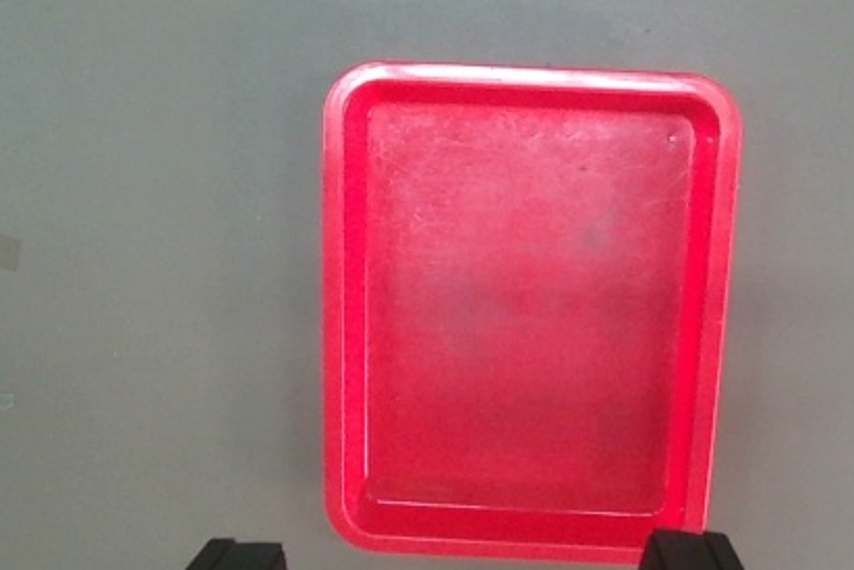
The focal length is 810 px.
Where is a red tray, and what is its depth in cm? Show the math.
Location: (529, 222)
Edges: (514, 556), (534, 69)
Span in the image = √((534 − 514)² + (556 − 69)²) = 487 px
Physical span ≈ 33.3 cm
Distance = focal length × physical span / span in the image = 810 × 33.3 / 487 = 55.4 cm
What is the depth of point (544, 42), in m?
0.525
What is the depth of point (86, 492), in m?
0.596
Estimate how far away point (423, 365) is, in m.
0.568
